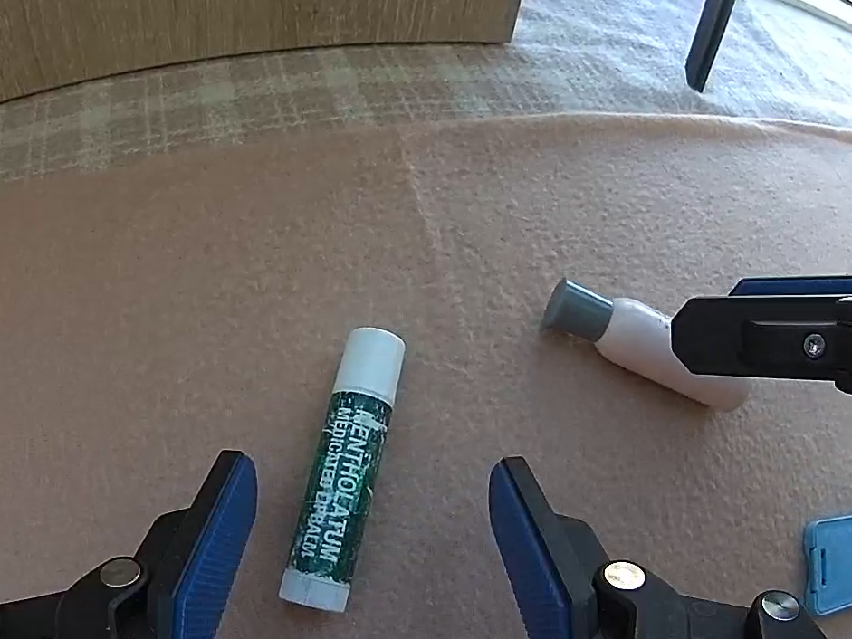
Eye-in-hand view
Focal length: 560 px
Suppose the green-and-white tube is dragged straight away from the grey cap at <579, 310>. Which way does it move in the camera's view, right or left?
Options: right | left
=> left
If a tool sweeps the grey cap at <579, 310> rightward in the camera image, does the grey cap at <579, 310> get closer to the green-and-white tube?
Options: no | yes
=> no
